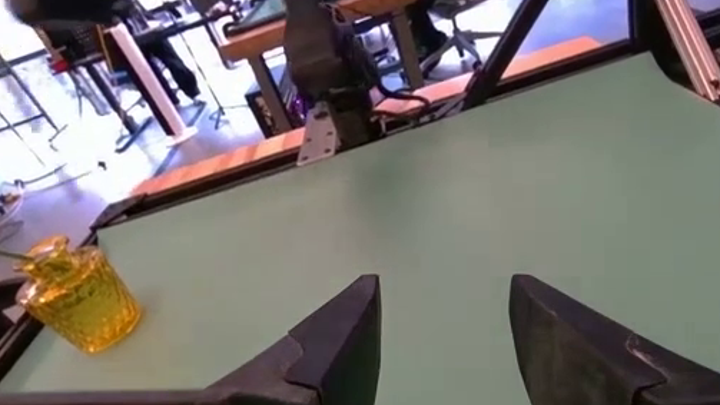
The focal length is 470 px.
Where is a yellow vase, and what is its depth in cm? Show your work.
Position in the image: (75, 296)
Edges: (32, 249), (121, 338)
Size in pixels = sqrt((121 - 32)^2 + (338 - 249)^2) = 126 px
True size: about 10.6 cm
Distance from the camera = focal length * true size / size in pixels = 470 * 10.6 / 126 = 39.5 cm
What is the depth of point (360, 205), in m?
0.483
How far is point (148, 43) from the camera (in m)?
3.526
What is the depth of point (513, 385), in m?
0.270
